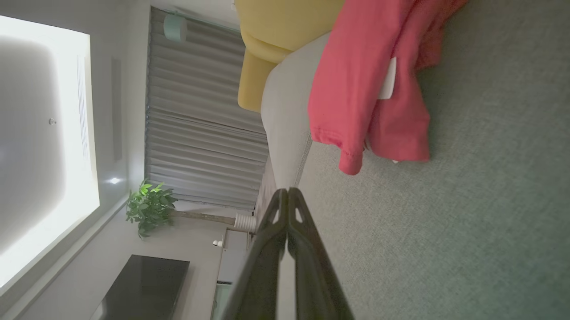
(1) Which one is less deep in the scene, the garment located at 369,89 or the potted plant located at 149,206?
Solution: The garment
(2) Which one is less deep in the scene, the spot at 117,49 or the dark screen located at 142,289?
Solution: The dark screen located at 142,289
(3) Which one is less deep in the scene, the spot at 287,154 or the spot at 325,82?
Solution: The spot at 325,82
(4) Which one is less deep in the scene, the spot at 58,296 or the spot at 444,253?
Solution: The spot at 444,253
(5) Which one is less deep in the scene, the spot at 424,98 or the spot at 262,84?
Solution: The spot at 424,98
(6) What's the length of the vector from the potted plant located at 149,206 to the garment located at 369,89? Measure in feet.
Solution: 11.8 feet
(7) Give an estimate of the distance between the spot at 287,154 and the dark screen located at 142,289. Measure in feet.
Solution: 8.7 feet
